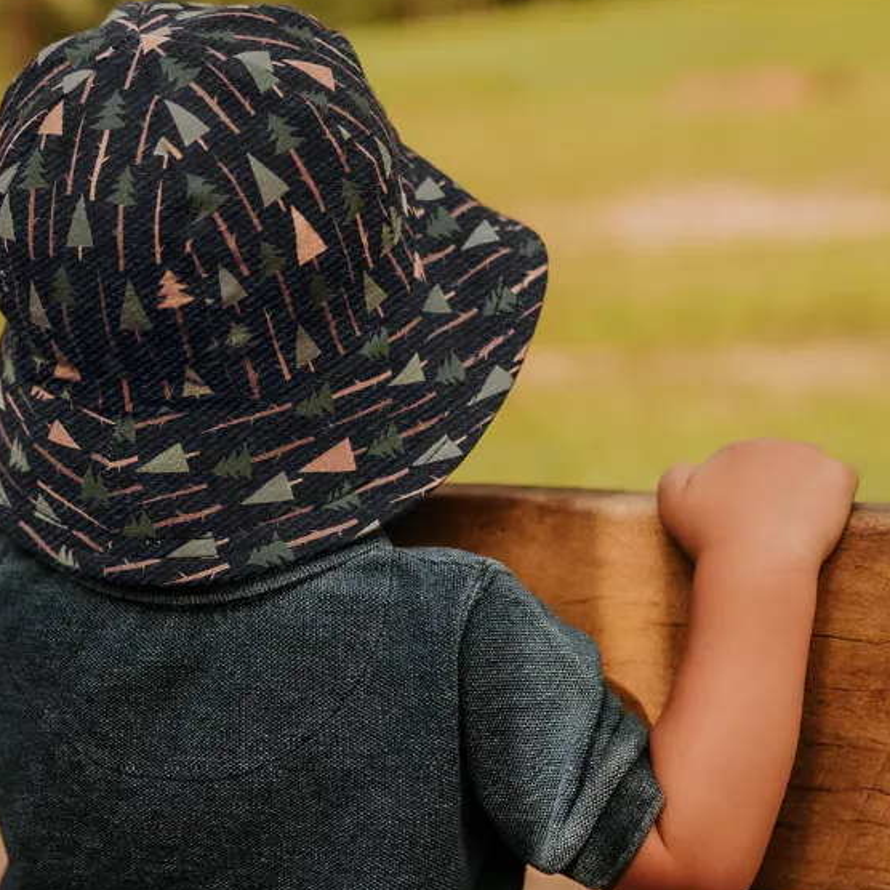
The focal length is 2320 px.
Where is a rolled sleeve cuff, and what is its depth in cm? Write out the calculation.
Position in the image: (620, 828)
Opposite edges: (588, 889), (652, 761)
Size in pixels = √((652 - 588)² + (889 - 761)²) = 143 px
Actual size ≈ 5.0 cm
Depth = focal length × actual size / size in pixels = 2320 × 5.0 / 143 = 81.1 cm
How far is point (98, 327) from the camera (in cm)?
82.4
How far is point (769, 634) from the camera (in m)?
0.819
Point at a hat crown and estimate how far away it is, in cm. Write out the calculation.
Position in the image: (186, 202)
Opposite edges: (7, 330), (362, 77)
Size in pixels = √((362 - 7)² + (330 - 77)²) = 436 px
Actual size ≈ 15.3 cm
Depth = focal length × actual size / size in pixels = 2320 × 15.3 / 436 = 81.4 cm
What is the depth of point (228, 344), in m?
0.813
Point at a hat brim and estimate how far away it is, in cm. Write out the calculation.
Position in the image: (287, 465)
Opposite edges: (23, 541), (541, 301)
Size in pixels = √((541 - 23)² + (541 - 301)²) = 571 px
Actual size ≈ 20.5 cm
Depth = focal length × actual size / size in pixels = 2320 × 20.5 / 571 = 83.3 cm
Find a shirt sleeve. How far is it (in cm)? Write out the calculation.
Position in the image: (551, 738)
Opposite edges: (490, 565), (609, 885)
Size in pixels = √((609 - 490)² + (885 - 565)²) = 341 px
Actual size ≈ 11.9 cm
Depth = focal length × actual size / size in pixels = 2320 × 11.9 / 341 = 81.0 cm
